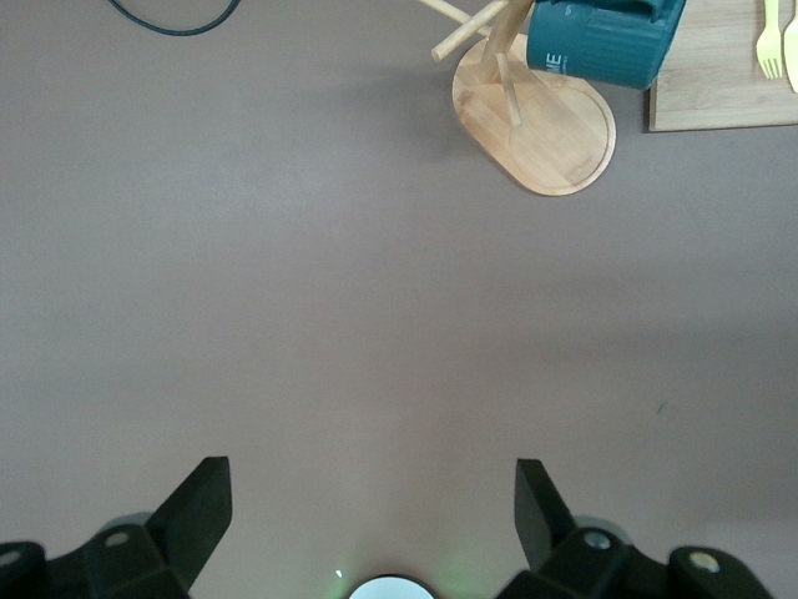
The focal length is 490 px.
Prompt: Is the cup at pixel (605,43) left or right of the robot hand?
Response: right

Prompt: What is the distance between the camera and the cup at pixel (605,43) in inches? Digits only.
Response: 13.8

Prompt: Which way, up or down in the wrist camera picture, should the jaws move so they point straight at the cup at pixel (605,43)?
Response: up

